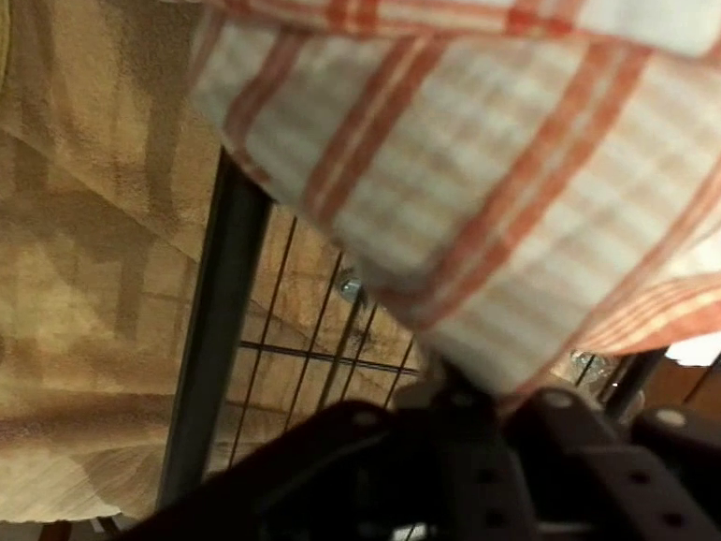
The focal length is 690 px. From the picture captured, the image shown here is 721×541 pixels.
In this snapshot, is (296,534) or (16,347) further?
(16,347)

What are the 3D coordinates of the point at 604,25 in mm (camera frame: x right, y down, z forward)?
(36, -36, 103)

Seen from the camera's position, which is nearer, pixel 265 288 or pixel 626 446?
pixel 626 446

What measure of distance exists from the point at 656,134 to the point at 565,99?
0.016m

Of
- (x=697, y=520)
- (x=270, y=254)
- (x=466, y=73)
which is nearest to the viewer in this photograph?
(x=697, y=520)

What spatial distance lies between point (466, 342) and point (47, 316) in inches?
20.02

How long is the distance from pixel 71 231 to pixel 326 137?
44.3cm

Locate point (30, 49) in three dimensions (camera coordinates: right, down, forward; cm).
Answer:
(-21.1, -14.1, 43.9)

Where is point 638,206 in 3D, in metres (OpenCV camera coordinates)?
(0.045, -0.010, 0.113)

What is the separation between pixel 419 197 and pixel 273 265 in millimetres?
426

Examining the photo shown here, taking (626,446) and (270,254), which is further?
(270,254)

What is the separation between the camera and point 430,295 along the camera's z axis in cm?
12.0

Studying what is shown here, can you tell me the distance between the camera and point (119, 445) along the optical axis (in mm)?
578

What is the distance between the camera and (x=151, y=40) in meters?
0.445

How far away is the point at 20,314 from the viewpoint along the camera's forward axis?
1.794ft

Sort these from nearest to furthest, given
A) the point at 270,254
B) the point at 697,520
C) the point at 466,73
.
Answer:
the point at 697,520 → the point at 466,73 → the point at 270,254

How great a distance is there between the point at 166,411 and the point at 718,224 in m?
0.540

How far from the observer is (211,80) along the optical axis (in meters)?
0.144

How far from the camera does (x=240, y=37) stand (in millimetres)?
137

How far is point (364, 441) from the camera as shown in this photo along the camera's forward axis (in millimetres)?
113

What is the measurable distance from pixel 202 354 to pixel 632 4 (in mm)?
142

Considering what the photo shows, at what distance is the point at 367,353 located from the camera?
1.938 feet

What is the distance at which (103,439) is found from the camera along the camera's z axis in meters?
0.579
